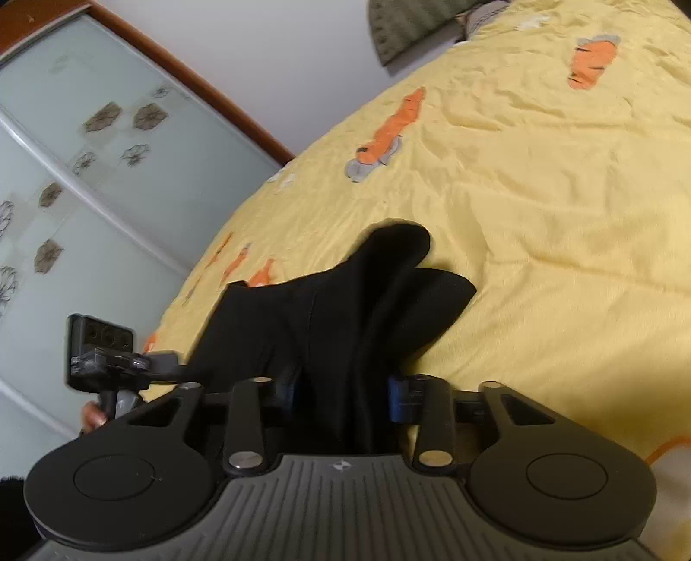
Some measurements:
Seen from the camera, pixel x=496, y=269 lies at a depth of 12.1 centimetres.
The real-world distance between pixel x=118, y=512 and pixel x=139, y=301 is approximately 117.0 centimetres.
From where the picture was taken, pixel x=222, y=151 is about 134.9 centimetres away.
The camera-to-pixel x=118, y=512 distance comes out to 3.4 centimetres.
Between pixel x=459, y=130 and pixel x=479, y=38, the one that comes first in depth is pixel x=459, y=130.
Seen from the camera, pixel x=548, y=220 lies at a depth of 11.2 centimetres.
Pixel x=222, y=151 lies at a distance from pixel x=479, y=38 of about 129.1 centimetres.
